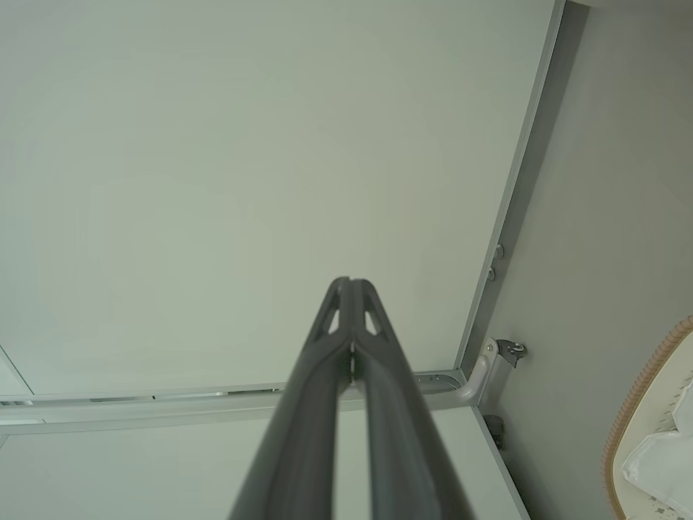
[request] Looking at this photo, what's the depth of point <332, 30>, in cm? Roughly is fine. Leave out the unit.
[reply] 61
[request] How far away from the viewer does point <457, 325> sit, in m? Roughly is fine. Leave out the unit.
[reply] 1.02
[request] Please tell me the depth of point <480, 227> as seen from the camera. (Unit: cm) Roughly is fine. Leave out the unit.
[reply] 85
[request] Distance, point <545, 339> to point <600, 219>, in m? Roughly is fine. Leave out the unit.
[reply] 0.29
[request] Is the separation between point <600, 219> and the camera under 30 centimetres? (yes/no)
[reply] No
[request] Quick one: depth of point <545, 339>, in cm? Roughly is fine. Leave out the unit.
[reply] 80
